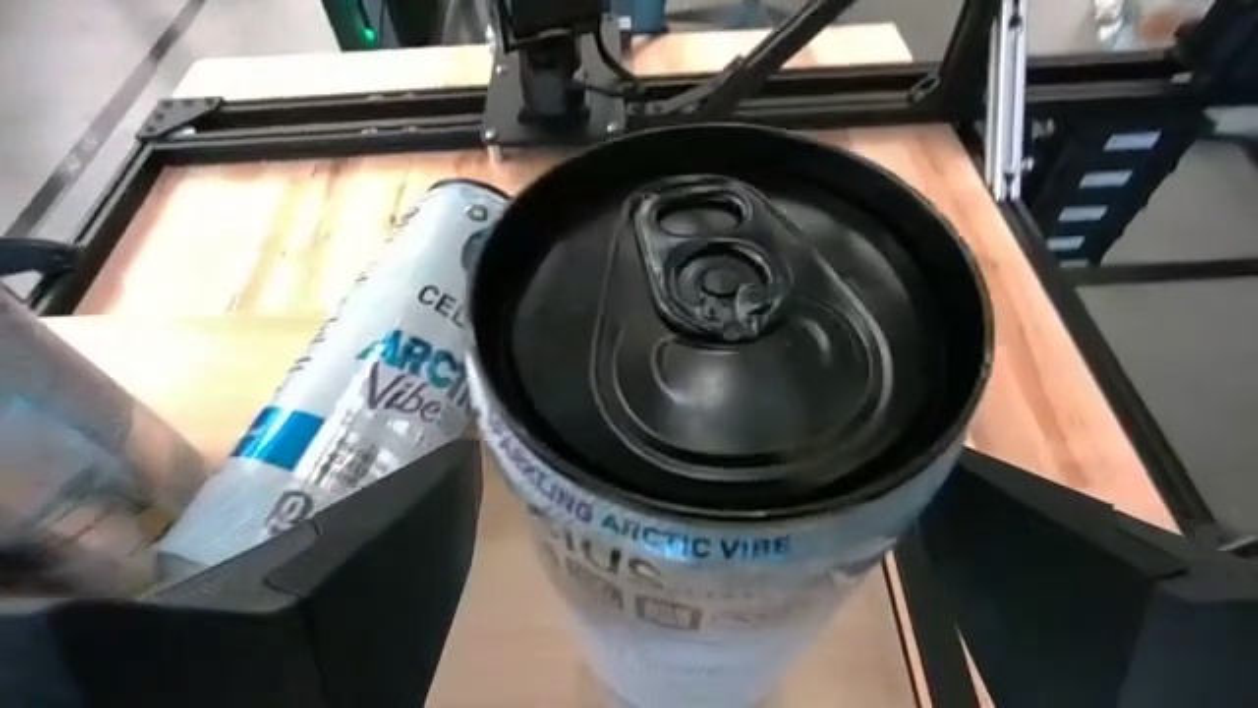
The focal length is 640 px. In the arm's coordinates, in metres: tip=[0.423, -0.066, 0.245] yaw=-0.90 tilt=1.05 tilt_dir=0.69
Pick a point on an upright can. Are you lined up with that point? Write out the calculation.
Upright can: at (726, 394)
Going straight down, the gripper lands at: (691, 470)
Offset right in the picture ≈ 0.003 m
Offset up in the picture ≈ -0.010 m (as if seen from straight overhead; perspective puts the point's pixel above the landing spot)
Picture right, in the arm's axes = (cos(yaw), sin(yaw)) = (cos(-0.90), sin(-0.90)) = (0.622, -0.783)
Picture up, in the arm's axes = (-sin(yaw), cos(yaw)) = (0.783, 0.622)
Move = offset right × picture right + offset up × picture up = 0.003 × (0.622, -0.783) + (-0.010) × (0.783, 0.622) = (-0.006, -0.009) m
Goal = tip + move = (0.423, -0.066) + (-0.006, -0.009) = (0.417, -0.075) m
Distance to move = √((-0.006)² + (-0.009)²) = 0.011 m
Lined up (within 0.02 m)? 0.011 < 0.02, so yes
